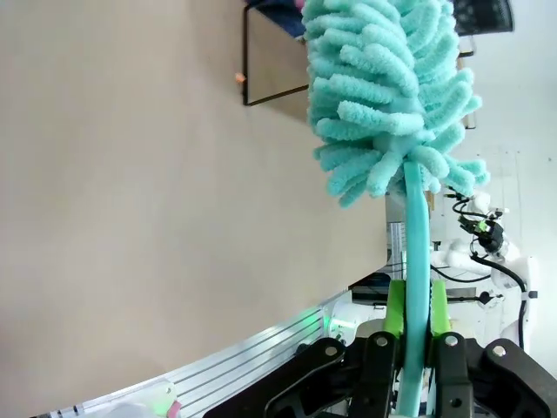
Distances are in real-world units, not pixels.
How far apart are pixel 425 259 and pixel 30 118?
384 millimetres

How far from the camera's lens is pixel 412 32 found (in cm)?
12.9

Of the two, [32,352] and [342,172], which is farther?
[32,352]

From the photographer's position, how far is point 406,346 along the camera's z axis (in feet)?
0.35

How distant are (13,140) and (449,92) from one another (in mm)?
378

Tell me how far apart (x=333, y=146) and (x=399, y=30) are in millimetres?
68

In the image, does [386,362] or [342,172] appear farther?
[342,172]

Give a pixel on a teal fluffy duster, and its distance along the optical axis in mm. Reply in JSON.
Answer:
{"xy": [386, 96], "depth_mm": 127}

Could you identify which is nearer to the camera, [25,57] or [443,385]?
[443,385]

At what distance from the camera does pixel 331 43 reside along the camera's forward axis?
131 millimetres

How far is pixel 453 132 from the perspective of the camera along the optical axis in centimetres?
13.2

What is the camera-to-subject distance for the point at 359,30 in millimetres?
128

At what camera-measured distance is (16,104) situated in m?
0.24

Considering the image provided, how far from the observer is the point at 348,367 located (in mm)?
92

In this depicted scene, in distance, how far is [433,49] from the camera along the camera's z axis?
12.8 centimetres

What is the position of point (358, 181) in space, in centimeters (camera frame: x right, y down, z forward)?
(3.7, -1.5, 14.4)

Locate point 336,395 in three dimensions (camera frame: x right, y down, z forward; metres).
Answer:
(0.020, 0.062, 0.094)
